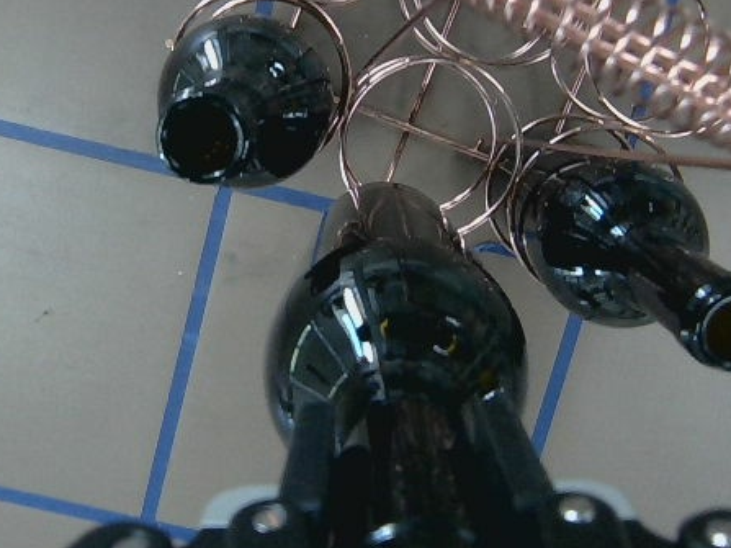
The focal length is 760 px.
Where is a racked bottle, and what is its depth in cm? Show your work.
Pixel: (610, 234)
Endpoints: (626, 325), (679, 182)
Size in the image = sqrt((679 - 626)**2 + (325 - 182)**2) = 153 px
Physical size ~ 6.2 cm
Distance from the camera = focal length * physical size / size in the image = 760 * 6.2 / 153 = 30.8 cm
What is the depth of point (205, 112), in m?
0.211
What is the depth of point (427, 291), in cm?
19.0
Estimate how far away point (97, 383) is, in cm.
48.7
